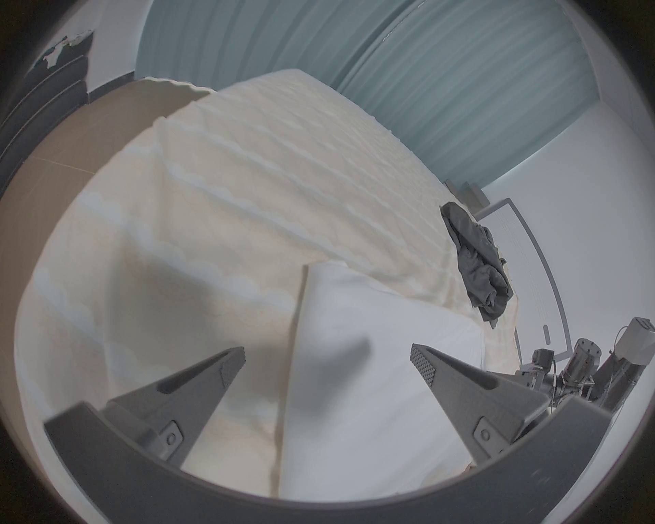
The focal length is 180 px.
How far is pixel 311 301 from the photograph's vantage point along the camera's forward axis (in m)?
0.124

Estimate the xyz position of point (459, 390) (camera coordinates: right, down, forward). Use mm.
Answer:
(52, 50, 49)

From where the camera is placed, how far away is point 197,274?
107 millimetres

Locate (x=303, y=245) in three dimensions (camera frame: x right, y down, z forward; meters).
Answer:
(-0.023, -0.016, 0.172)

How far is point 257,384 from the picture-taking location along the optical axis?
0.096m

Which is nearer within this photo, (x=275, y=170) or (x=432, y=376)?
(x=432, y=376)

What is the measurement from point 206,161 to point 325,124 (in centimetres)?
32.8

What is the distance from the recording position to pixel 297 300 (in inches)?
5.57

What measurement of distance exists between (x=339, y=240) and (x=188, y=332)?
0.169 metres

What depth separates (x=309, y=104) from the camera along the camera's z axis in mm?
380

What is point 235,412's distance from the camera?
8.0cm

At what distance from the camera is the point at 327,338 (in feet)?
0.365

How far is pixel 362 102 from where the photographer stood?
96.0 cm

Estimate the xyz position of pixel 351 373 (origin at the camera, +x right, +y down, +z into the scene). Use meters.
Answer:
(0.016, 0.073, 0.103)

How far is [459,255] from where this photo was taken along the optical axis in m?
0.470

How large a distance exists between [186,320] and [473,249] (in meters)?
0.699

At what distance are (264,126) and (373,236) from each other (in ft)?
0.801

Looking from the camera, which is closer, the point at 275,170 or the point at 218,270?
the point at 218,270

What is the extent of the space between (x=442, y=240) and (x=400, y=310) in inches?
16.22

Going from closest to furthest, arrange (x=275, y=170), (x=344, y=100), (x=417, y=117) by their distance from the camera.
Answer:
(x=275, y=170)
(x=344, y=100)
(x=417, y=117)

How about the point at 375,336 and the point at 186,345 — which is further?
the point at 375,336

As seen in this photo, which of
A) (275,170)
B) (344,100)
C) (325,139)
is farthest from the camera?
(344,100)

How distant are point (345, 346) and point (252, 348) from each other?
63 millimetres
